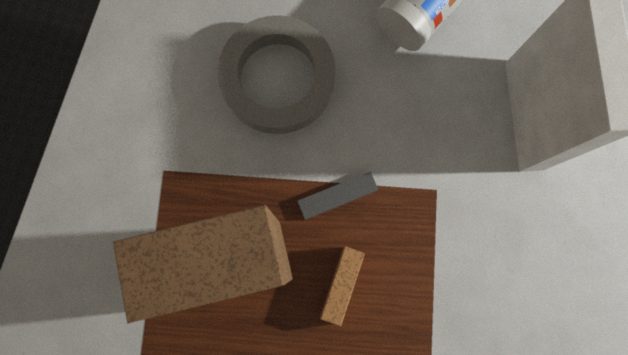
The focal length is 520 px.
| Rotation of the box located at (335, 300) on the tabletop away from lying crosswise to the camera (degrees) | 71 |
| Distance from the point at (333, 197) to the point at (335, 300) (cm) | 9.7 |
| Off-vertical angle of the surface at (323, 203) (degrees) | 90 |
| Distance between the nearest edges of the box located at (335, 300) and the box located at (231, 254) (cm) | 3.6 |
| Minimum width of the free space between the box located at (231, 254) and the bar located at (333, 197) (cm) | 2.4 |
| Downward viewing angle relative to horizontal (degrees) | 80 |
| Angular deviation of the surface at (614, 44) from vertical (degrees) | 90 |
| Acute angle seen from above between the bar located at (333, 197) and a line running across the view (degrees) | 22 |
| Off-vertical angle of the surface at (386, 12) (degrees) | 1 |
